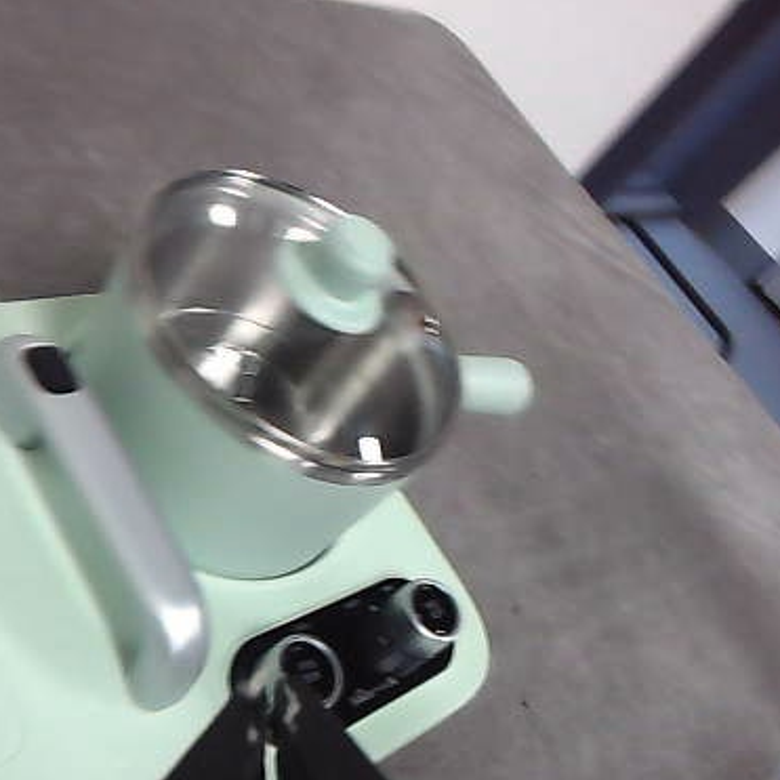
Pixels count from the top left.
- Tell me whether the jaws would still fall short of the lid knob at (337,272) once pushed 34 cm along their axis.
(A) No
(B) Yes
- A
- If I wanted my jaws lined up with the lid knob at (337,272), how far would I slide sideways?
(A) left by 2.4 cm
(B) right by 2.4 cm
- B
